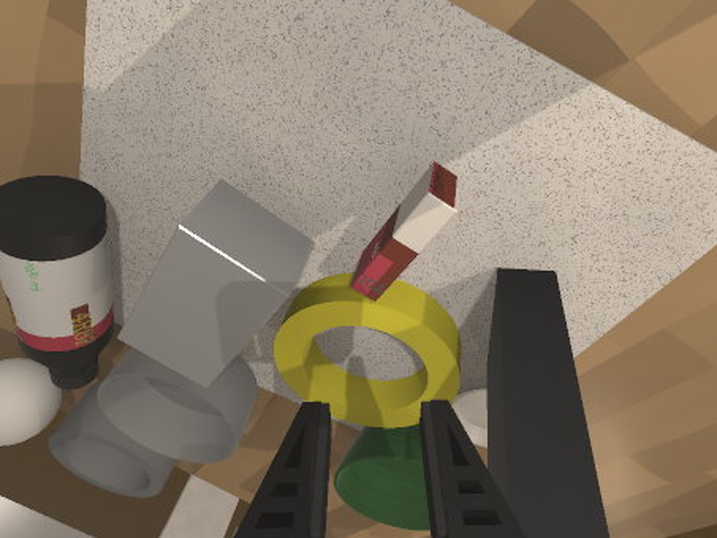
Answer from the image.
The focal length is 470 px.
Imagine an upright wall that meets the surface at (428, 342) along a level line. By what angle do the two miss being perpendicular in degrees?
1°

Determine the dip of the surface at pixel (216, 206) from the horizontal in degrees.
90°

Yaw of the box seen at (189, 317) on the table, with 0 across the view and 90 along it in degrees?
55°

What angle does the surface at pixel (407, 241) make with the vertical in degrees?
90°

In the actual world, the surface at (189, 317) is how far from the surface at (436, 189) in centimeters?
14 cm

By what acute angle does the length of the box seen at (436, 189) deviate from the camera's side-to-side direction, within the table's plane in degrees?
60°

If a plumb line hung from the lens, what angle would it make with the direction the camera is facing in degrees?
41°

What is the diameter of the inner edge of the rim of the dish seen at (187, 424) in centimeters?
10 cm

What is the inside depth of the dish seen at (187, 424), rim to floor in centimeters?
4 cm

